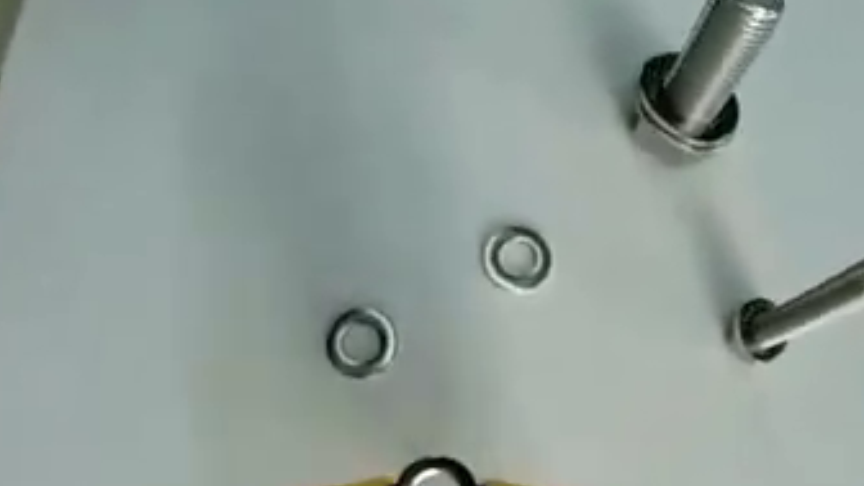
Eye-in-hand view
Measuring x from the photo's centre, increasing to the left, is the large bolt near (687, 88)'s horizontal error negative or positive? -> negative
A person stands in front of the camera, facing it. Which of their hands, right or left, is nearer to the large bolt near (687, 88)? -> left
